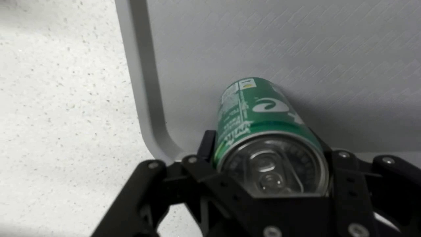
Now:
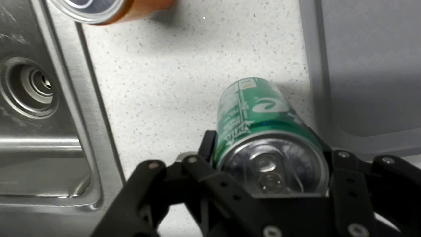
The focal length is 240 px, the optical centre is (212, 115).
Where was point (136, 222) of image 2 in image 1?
on the gripper
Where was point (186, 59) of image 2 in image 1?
[10, 35]
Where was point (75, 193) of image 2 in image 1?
out of view
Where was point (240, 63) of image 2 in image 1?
[70, 52]
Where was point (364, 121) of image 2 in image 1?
[197, 138]
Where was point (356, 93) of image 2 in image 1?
[187, 108]
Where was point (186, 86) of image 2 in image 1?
[11, 66]
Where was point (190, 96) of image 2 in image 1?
[17, 78]
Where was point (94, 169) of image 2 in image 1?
out of view
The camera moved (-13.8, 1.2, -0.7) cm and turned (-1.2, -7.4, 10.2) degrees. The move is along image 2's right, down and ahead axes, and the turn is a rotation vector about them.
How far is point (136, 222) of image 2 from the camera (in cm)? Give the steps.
In image 1: it moves with the camera, so can't triangulate
Depth by eye ≈ 8.1 cm
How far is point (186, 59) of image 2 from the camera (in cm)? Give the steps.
In image 1: (10, 35)
Lens distortion: small
Corrected for the turn = (10, 35) rotated by (1.2, 7.4, -10.2) degrees = (47, 68)
Parallax in x = 47 - 186 = -139 px
Pixels from centre = 47 - 212 = -165 px
Depth = (focal length · move right - pixels from centre · move ahead) / parallax = (240 · (-13.8) - (-165) · (-0.7)) / (-139) = (-3312 - 115.5) / (-139) = -3427.5 / (-139) = 24.7 cm
